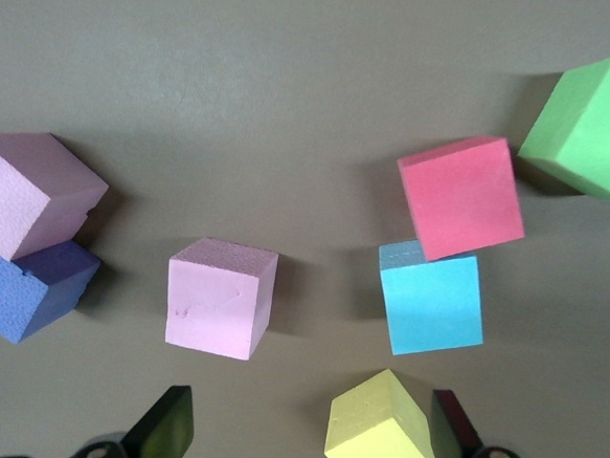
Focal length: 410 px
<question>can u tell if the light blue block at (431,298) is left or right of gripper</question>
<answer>right</answer>
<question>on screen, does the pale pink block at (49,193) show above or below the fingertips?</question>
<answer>above</answer>
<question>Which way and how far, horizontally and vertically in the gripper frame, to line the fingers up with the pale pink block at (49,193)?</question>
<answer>left: 17.7 centimeters, up: 9.4 centimeters</answer>
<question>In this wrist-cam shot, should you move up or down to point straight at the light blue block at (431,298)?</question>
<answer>up</answer>
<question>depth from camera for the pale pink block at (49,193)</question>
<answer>approx. 26.0 centimeters</answer>
